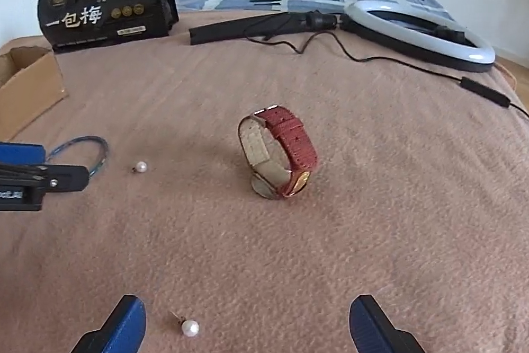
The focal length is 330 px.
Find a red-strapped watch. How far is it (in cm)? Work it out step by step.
Location: (273, 182)
Endpoints: (267, 108), (291, 195)
Span in the image = sqrt((291 - 267)**2 + (195 - 108)**2) = 90 px
Real span ~ 5.6 cm
Distance from the camera = focal length * real span / span in the image = 330 * 5.6 / 90 = 20.5 cm
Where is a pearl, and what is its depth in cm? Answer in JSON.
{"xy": [190, 327], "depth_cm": 15.7}
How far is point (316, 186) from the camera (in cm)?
21.6
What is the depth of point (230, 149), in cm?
24.5
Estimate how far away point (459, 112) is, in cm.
27.1
